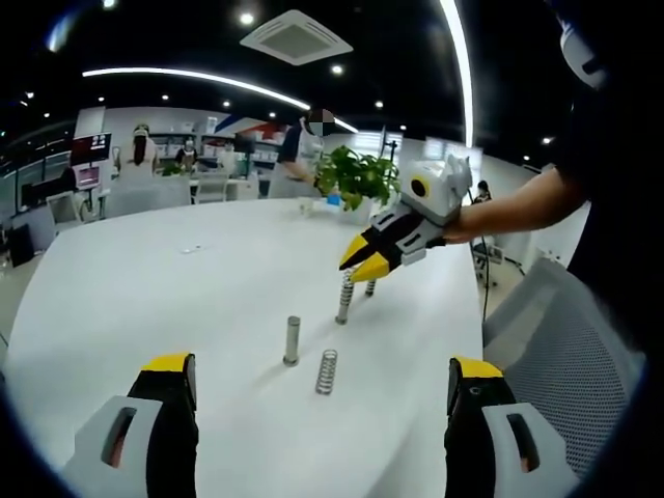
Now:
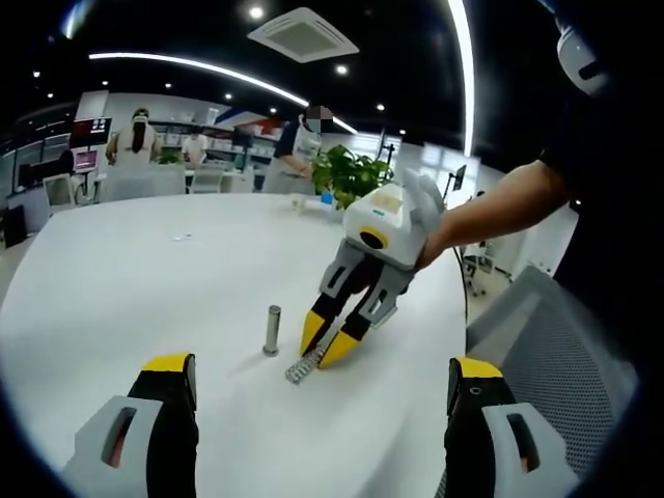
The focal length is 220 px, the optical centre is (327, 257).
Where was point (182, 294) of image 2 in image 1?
[196, 308]
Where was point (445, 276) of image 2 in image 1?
[457, 272]
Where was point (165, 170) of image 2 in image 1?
[169, 182]
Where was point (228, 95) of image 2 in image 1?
[226, 103]
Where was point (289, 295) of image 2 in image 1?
[306, 302]
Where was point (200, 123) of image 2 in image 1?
[200, 133]
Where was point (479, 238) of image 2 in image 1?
moved
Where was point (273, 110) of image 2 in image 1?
[272, 115]
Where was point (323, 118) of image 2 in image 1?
[325, 121]
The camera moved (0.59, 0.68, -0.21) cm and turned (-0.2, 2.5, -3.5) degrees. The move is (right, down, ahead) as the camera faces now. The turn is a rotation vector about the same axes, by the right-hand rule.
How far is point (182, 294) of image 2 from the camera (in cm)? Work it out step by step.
In image 1: (196, 308)
Lens distortion: too large to triangulate
Depth ≈ 25.2 cm
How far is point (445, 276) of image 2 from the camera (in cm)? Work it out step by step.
In image 1: (457, 272)
Lens distortion: too large to triangulate
Depth ≈ 56.6 cm
